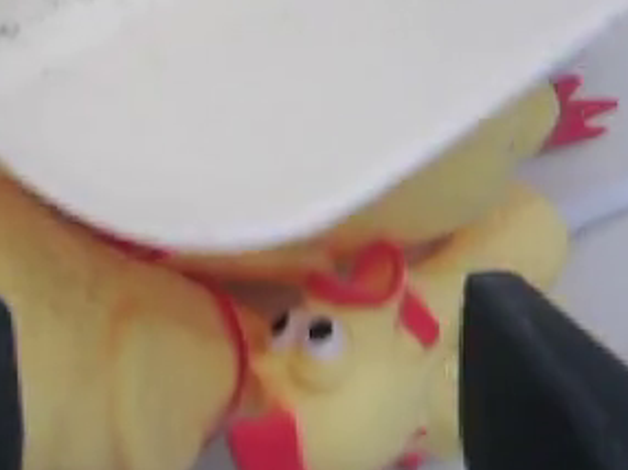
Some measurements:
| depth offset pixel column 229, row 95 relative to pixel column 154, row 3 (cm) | -5.4 |
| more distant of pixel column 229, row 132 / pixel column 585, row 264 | pixel column 585, row 264 |
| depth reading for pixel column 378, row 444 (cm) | 28.8 |
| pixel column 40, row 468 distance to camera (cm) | 22.4 |
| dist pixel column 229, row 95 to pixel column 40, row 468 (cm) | 9.2 |
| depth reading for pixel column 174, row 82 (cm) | 27.0 |
